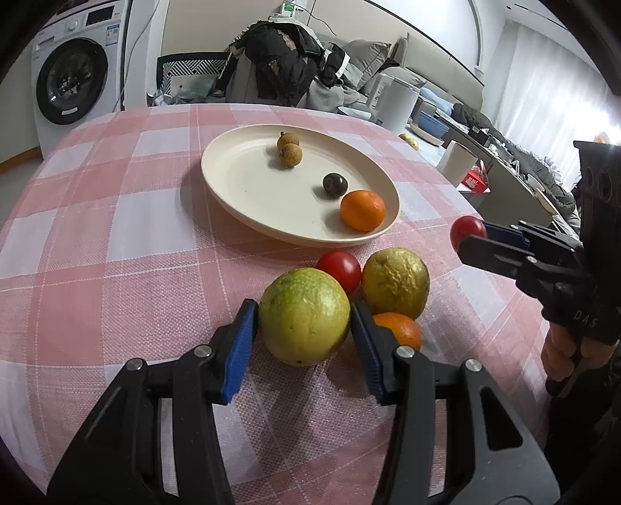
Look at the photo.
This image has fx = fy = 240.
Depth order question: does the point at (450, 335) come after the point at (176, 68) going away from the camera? No.
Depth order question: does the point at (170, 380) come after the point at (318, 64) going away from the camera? No.
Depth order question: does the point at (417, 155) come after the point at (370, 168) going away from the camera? Yes.
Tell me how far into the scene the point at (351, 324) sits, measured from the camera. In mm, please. ~116 mm.
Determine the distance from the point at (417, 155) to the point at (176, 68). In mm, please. ~2080 mm.
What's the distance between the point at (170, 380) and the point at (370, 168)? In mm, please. ~335 mm.
